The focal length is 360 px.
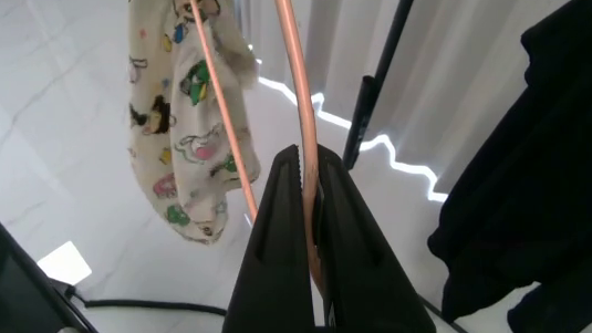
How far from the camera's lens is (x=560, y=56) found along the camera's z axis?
1.823ft

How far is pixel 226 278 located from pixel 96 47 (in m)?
1.416

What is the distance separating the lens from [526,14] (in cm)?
92.0

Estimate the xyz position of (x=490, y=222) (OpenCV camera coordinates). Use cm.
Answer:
(36.2, 10.6, 68.6)

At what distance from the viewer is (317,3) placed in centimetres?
134.4

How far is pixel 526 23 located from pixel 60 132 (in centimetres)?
168.0

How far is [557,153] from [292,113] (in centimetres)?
118.6

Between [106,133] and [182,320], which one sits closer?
[182,320]

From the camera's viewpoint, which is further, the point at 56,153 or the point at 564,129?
the point at 56,153

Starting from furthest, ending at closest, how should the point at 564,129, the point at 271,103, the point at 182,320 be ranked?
1. the point at 271,103
2. the point at 182,320
3. the point at 564,129

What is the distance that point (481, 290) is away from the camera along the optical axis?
738mm

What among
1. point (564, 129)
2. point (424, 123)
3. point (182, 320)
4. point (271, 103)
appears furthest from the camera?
point (271, 103)

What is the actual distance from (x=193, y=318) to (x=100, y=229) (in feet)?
1.540

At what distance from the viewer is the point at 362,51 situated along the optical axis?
1.342 meters

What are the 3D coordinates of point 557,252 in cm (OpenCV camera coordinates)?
(39.5, 13.1, 56.0)

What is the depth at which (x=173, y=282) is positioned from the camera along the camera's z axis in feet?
3.792

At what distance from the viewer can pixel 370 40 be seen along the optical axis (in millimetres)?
1290

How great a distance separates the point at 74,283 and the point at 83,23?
147.4 centimetres

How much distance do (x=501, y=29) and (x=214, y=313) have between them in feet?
3.842

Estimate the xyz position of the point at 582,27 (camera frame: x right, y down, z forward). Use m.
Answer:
(0.405, -0.198, 0.525)

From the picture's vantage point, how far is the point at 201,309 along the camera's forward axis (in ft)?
3.659

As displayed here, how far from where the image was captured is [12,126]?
4.691 feet
